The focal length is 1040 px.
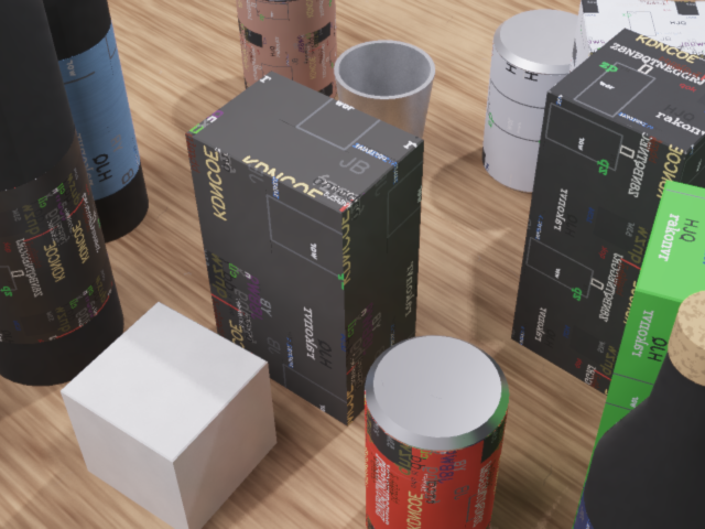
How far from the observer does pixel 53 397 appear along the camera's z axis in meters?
0.623

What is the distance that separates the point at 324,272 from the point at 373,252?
0.028 metres

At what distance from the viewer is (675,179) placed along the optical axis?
0.492 meters

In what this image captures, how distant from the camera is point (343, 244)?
499mm

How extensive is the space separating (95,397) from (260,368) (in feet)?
0.280

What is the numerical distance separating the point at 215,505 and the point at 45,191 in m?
0.190

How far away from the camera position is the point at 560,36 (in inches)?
27.12

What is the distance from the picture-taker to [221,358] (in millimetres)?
546

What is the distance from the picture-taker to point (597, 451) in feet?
1.390

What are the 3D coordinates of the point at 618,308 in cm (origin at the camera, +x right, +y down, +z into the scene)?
(14.5, 2.4, 56.8)

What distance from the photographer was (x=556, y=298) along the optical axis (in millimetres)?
598

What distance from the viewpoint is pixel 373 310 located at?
56.2cm

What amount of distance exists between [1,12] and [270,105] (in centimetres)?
14.0

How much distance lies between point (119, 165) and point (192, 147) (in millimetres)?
168

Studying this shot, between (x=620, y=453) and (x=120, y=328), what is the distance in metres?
0.354

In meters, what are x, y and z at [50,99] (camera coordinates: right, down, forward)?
(-0.150, -0.082, 0.515)

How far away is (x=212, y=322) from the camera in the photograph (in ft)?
2.177

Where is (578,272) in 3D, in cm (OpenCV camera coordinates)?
(12.5, 0.5, 57.4)
